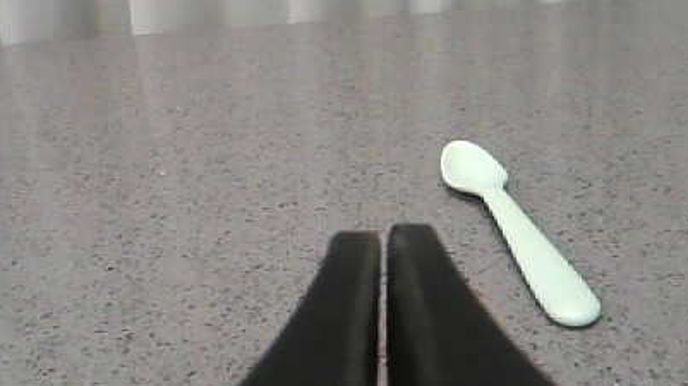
| lateral correction for the spoon @ x=470, y=170 | Right |
| the spoon @ x=470, y=170 forward offset from the gripper tips along the gripper's axis | 28.4 cm |
